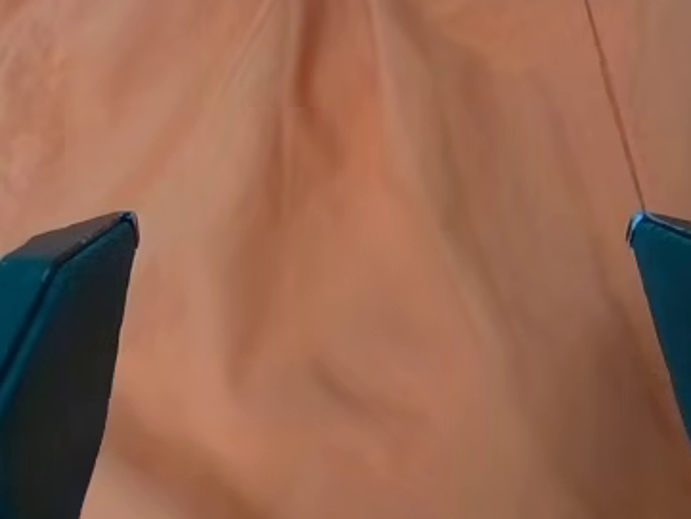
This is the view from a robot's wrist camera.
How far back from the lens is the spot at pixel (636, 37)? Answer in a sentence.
The range from the camera to the spot at pixel (636, 37) is 7.5 in.
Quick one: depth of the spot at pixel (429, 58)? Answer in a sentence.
The spot at pixel (429, 58) sits 8.2 in from the camera.
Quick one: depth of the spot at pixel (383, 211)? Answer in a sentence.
The distance from the camera to the spot at pixel (383, 211) is 7.9 in.
